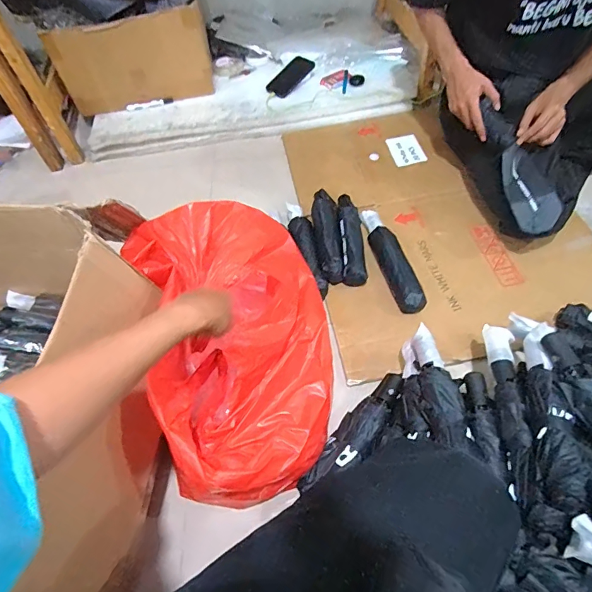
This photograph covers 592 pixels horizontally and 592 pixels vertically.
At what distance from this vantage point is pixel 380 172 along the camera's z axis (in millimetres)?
1182

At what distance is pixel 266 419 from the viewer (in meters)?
0.676

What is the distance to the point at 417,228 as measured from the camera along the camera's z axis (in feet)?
3.489

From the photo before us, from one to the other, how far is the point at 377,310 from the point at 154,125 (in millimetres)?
893

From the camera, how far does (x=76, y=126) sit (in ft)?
4.860

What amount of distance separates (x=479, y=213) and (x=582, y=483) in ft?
2.277

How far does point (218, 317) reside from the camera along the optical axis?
54.8 cm

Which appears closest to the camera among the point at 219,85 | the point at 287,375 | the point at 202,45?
the point at 287,375

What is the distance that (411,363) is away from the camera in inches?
30.81

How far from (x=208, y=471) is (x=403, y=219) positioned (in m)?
0.771

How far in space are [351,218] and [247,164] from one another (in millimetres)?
371

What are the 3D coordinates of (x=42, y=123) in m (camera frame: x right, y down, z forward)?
(-0.728, -0.496, 1.251)

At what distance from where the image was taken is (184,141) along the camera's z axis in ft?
4.292

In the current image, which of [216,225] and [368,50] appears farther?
[368,50]

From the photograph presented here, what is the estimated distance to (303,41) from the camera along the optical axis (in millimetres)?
1441

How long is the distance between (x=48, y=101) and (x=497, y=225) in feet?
4.134

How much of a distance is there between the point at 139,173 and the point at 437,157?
0.871 metres

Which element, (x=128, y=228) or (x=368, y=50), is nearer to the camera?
(x=128, y=228)

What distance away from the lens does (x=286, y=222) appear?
43.14 inches

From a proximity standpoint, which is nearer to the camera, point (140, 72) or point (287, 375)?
point (287, 375)

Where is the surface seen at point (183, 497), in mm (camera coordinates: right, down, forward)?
(-197, 352, 761)

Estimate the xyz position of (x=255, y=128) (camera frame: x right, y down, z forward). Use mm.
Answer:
(-121, -506, 1315)

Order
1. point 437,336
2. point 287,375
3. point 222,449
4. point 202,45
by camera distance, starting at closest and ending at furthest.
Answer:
point 222,449, point 287,375, point 437,336, point 202,45
